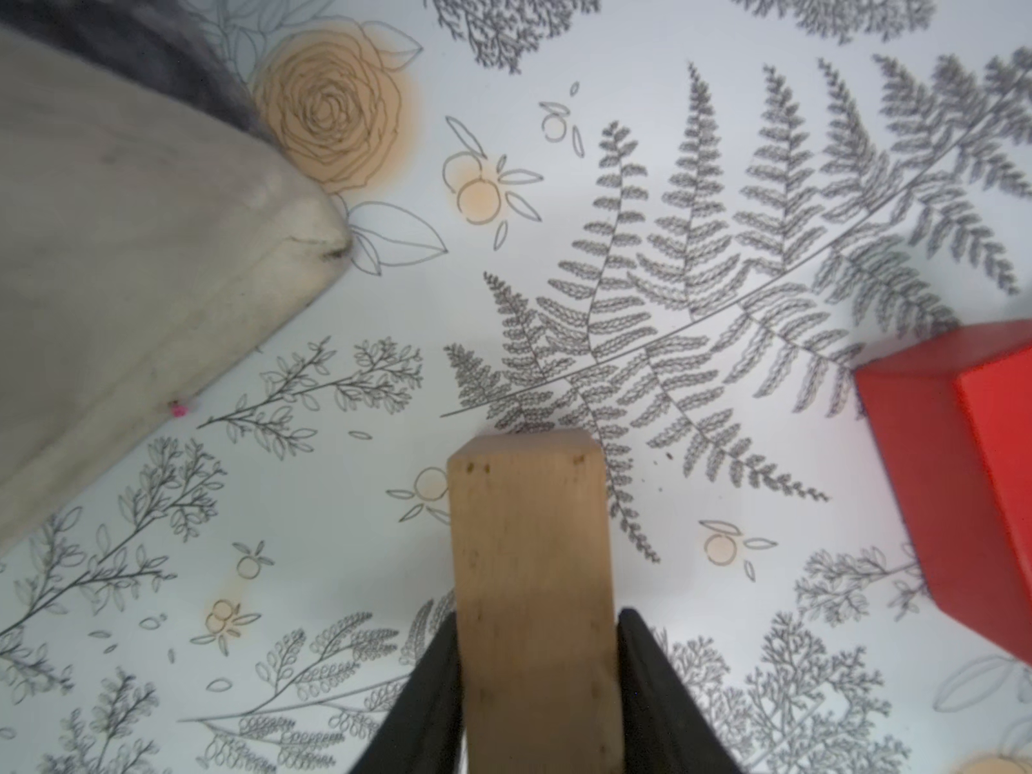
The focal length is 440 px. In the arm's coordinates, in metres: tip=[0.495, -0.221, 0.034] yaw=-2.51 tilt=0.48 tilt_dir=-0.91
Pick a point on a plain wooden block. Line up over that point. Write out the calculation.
Plain wooden block: pixel (533, 569)
Spot straight below the gripper: (535, 629)
Offset right in the picture ~ 0.000 m
Offset up in the picture ~ 0.017 m
Picture right, in the arm's axes = (cos(yaw), sin(yaw)) = (cos(-2.51), sin(-2.51)) = (-0.807, -0.590)
Picture up, in the arm's axes = (-sin(yaw), cos(yaw)) = (0.590, -0.807)
Move = offset right * picture right + offset up * picture up = 0.000 * (-0.807, -0.590) + 0.017 * (0.590, -0.807) = (0.010, -0.014) m
Target = tip + move = (0.495, -0.221) + (0.010, -0.014) = (0.505, -0.235) m
Length of the move = sqrt(0.010**2 + (-0.014)**2) = 0.017 m
Lined up already (within 0.02 m)? 0.017 < 0.02, so yes
